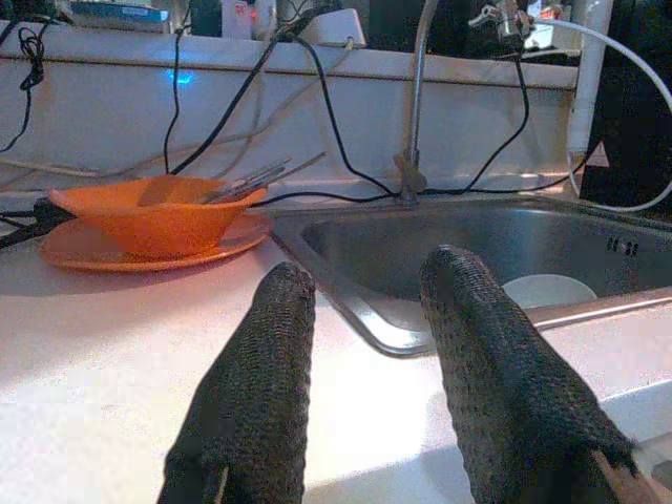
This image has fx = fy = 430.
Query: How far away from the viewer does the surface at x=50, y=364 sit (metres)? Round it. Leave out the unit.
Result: 0.24
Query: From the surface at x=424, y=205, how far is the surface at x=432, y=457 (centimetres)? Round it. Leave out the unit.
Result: 56
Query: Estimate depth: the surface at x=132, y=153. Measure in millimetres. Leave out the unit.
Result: 570
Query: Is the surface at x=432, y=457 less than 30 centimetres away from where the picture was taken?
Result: Yes
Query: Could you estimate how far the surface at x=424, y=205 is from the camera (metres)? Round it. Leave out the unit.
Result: 0.71
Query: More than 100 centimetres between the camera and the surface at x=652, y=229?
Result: No
